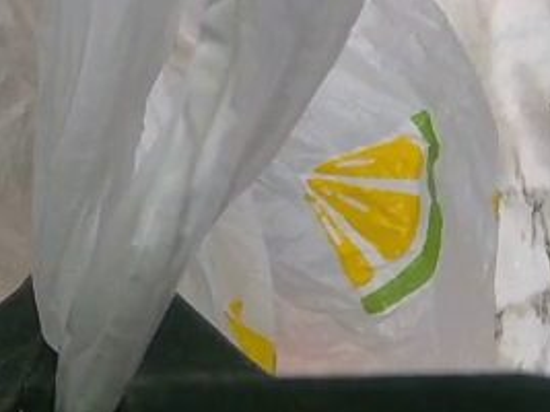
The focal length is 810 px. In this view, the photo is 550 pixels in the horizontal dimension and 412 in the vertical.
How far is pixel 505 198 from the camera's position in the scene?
356 millimetres

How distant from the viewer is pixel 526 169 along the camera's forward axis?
14.20 inches

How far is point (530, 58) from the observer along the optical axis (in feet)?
1.222

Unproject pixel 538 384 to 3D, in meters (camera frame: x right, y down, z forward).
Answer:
(0.011, 0.007, 0.038)

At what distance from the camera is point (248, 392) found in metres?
0.035

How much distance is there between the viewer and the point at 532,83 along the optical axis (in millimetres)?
370

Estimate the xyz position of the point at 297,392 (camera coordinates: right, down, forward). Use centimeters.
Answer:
(0.1, 0.8, 3.5)

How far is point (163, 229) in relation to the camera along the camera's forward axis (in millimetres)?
82

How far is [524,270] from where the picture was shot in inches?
13.76

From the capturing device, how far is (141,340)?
0.280 ft

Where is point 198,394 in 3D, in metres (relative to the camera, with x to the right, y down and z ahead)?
(-0.003, 0.008, 0.035)

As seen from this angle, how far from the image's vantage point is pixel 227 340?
0.302 feet
